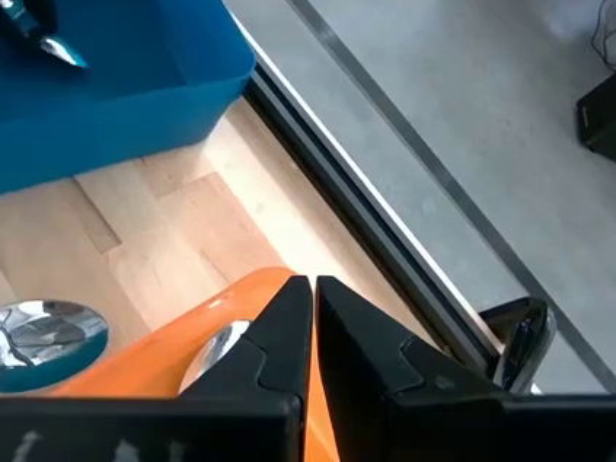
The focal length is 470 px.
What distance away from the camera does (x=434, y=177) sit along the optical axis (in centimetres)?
160.6

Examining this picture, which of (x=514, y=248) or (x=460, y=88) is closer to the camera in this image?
(x=514, y=248)

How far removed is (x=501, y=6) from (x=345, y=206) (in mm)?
2405

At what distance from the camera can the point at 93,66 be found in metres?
0.288

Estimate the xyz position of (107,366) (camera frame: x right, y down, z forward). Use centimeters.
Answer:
(-9.3, 6.2, 21.5)

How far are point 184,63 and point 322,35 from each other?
151.9 centimetres

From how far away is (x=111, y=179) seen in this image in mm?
264

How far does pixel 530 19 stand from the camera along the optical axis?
2.315 metres

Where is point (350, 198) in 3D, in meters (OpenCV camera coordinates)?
(0.027, -0.021, 0.308)

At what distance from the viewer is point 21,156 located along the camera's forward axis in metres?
0.212

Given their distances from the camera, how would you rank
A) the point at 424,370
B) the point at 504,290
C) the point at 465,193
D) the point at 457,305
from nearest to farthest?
the point at 424,370
the point at 457,305
the point at 504,290
the point at 465,193

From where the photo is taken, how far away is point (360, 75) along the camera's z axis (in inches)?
66.29

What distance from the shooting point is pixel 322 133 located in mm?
321

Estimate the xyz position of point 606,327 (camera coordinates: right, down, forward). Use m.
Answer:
(0.975, 0.313, 1.617)

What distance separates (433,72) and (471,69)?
213 mm

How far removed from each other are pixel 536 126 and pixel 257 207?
1.958 meters

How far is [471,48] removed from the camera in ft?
6.628

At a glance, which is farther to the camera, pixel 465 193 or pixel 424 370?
pixel 465 193

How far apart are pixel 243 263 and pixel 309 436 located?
0.099 meters

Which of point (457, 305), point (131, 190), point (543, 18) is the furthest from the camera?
point (543, 18)

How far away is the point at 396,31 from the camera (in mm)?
1884

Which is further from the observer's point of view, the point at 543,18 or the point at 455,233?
the point at 543,18

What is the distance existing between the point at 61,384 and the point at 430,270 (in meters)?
0.217
